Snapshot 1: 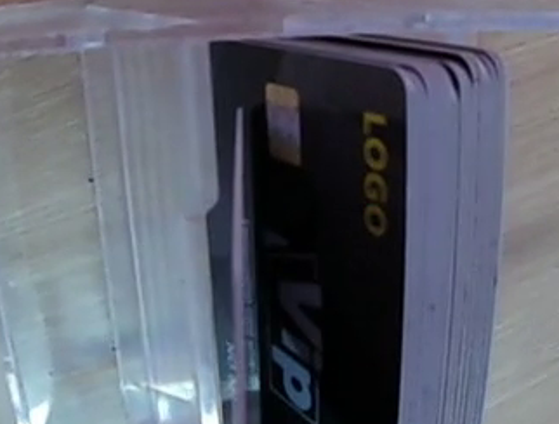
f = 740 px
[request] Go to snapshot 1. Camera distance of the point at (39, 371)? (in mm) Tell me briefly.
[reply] Estimated at 155 millimetres.
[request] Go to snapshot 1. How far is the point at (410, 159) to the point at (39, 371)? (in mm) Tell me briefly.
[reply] roughly 108 millimetres
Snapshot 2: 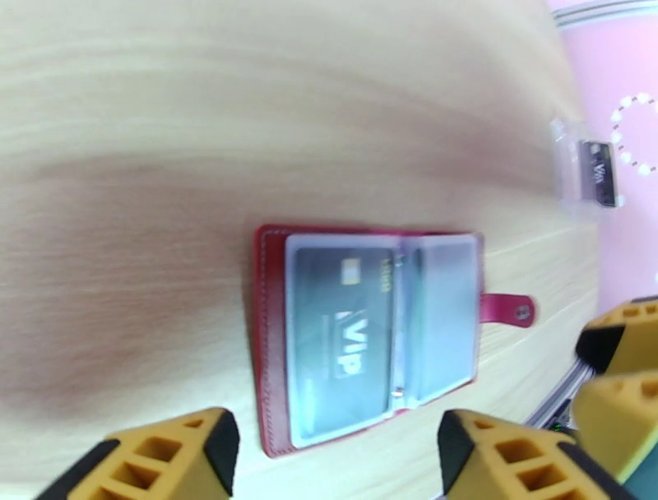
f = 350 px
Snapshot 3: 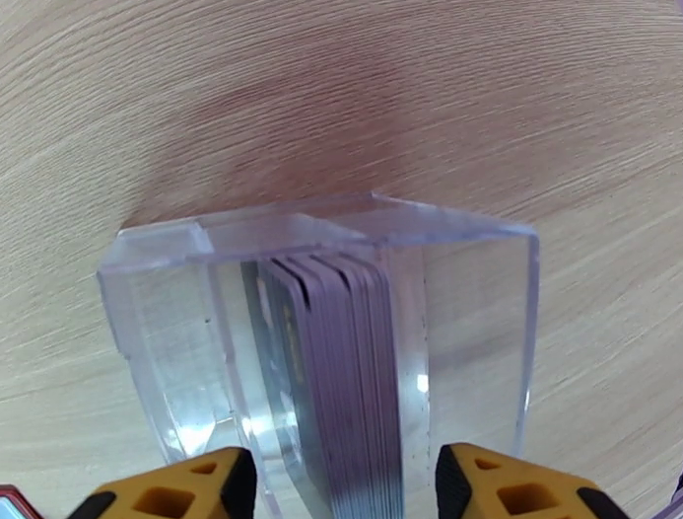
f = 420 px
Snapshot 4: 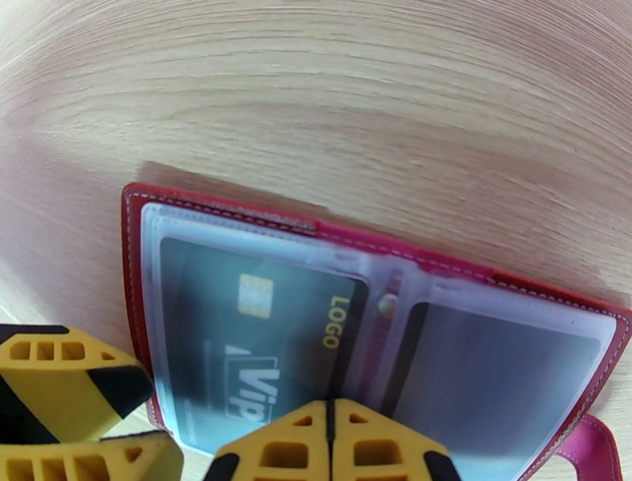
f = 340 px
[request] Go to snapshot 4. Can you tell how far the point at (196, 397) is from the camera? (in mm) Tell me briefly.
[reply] 95 millimetres, roughly.
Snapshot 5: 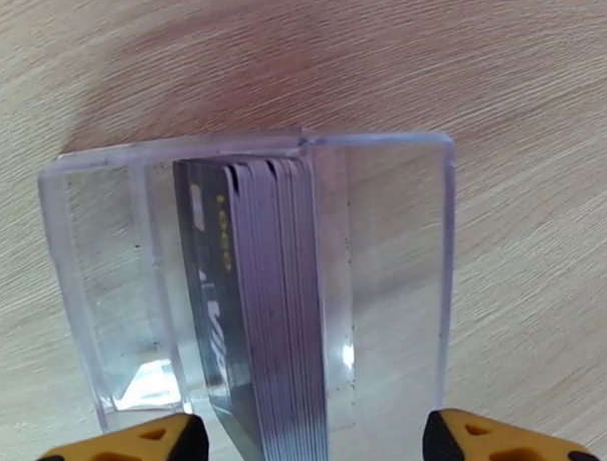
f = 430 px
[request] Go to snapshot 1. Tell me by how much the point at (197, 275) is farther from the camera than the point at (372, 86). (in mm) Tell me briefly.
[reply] 67 millimetres.
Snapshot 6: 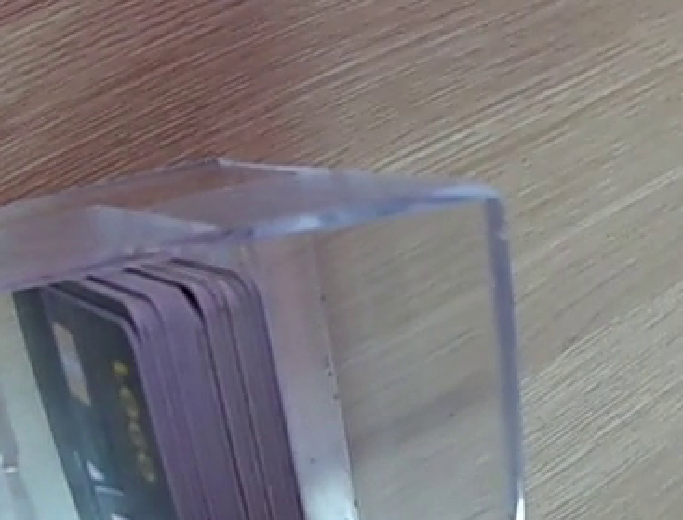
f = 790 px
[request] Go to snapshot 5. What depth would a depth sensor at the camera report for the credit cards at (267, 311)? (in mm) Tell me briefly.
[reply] Somewhere near 88 millimetres.
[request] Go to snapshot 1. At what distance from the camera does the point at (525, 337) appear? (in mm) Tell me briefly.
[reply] It's about 180 millimetres away.
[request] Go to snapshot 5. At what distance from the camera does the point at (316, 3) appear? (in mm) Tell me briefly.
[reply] I'd say 133 millimetres.
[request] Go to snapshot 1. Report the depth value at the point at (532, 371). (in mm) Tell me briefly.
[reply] Maybe 184 millimetres.
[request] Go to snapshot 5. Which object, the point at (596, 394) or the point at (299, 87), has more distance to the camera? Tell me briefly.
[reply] Looks like the point at (596, 394).
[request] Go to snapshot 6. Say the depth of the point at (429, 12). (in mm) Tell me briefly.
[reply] Maybe 153 millimetres.
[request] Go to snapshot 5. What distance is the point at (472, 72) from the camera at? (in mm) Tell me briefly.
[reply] Estimated at 146 millimetres.
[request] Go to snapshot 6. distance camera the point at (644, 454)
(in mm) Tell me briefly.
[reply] Maybe 193 millimetres.
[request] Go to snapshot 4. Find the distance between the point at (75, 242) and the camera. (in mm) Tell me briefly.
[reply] Roughly 103 millimetres from the viewpoint.
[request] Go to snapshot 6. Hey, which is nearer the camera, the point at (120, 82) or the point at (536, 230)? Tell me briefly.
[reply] The point at (120, 82) is nearer the lens.
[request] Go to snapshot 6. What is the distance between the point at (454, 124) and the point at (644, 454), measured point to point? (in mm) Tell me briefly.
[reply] Somewhere around 103 millimetres.
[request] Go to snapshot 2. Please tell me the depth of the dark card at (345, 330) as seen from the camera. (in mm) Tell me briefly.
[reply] Close to 149 millimetres.
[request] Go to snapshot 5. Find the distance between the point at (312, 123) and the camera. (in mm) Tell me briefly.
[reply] It's roughly 143 millimetres from the lens.
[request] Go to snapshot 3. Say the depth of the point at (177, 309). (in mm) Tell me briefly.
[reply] About 139 millimetres from the camera.
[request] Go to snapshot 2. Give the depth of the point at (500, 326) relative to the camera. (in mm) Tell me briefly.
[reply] I'd say 245 millimetres.
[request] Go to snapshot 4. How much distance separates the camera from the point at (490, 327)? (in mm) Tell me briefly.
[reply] Approximately 69 millimetres.
